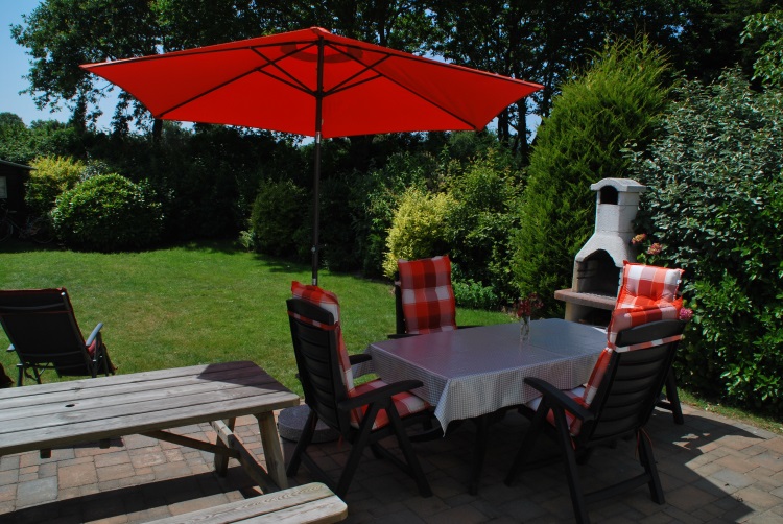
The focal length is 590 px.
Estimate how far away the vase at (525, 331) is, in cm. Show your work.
Endpoints: (525, 315), (525, 343)
Real size ≈ 18.6 cm
Size in pixels = 343 - 315 = 28 px
Depth = focal length · real size / size in pixels = 590 · 18.6 / 28 = 391.9 cm
